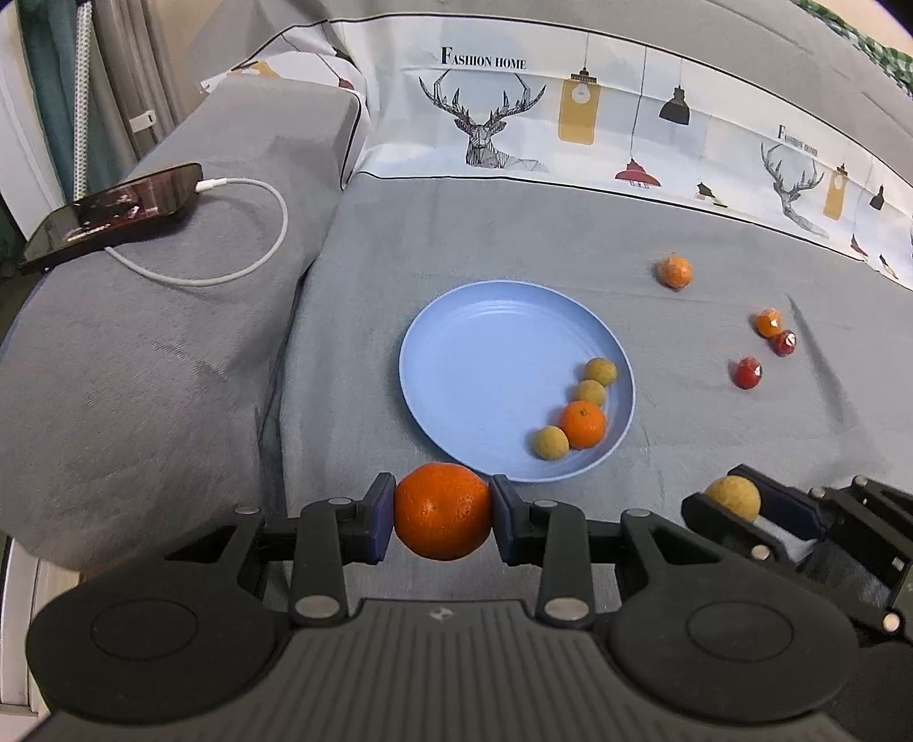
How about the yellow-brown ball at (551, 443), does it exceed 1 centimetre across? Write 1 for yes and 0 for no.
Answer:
1
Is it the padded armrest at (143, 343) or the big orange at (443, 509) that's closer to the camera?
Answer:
the big orange
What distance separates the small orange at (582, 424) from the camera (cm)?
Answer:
around 30.9 centimetres
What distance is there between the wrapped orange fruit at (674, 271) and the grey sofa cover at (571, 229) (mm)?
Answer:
around 139 millimetres
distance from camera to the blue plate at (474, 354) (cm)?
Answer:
around 36.6 centimetres
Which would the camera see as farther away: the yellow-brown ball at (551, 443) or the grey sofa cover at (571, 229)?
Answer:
the grey sofa cover
